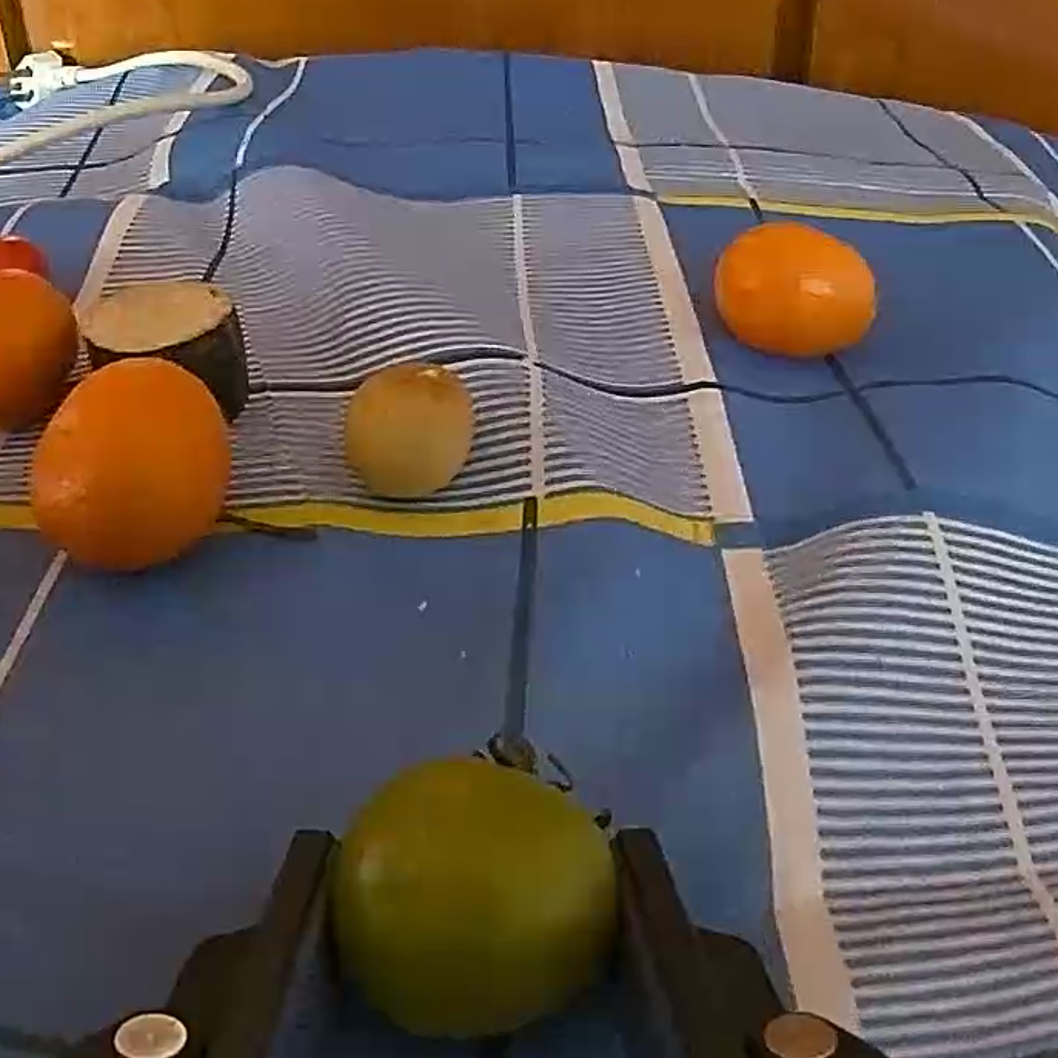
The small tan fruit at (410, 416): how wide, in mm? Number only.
24
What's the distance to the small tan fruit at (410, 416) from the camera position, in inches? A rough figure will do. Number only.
7
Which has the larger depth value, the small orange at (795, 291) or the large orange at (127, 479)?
small orange
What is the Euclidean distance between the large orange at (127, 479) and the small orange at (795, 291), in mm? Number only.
151
